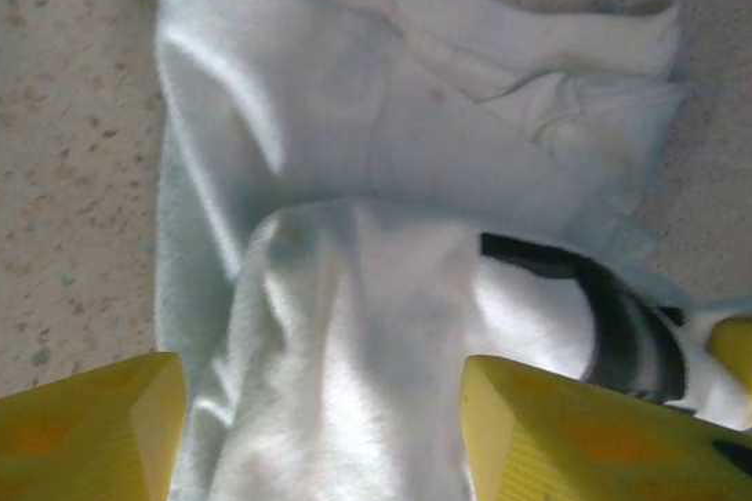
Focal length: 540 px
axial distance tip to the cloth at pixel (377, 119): 90 mm
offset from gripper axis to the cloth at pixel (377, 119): Right: 16 mm and up: 15 mm
